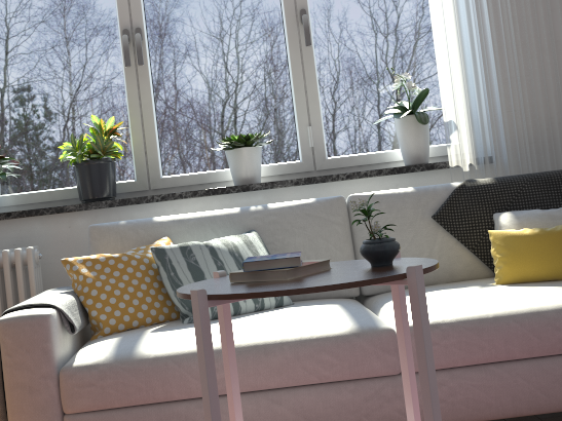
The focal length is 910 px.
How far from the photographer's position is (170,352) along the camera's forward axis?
281cm

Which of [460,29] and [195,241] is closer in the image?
[195,241]

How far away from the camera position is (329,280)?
1952 mm

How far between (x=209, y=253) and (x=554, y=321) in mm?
1198

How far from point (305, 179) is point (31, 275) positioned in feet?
3.97

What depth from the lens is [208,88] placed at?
13.7 ft

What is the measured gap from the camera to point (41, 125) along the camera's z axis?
163 inches

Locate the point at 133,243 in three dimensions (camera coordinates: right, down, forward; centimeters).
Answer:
(-58, 13, 355)

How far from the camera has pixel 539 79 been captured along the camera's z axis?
392 cm

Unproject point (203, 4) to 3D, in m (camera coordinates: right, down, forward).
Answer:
(-0.36, -0.96, 4.17)

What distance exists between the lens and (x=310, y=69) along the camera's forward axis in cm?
417

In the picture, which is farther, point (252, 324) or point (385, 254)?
point (252, 324)

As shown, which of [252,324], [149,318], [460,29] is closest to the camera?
[252,324]

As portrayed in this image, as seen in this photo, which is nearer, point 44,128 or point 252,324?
point 252,324

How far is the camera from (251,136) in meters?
3.96

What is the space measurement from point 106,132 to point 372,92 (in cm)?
124

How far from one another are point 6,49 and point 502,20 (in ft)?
7.32

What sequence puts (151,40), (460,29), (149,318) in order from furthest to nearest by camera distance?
(151,40)
(460,29)
(149,318)

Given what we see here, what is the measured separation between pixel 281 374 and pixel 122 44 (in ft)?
6.20

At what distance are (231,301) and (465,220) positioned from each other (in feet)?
5.89

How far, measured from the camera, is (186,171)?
418 cm

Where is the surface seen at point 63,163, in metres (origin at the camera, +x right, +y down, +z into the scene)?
(-1.00, -0.21, 4.15)

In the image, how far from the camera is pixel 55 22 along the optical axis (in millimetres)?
4138
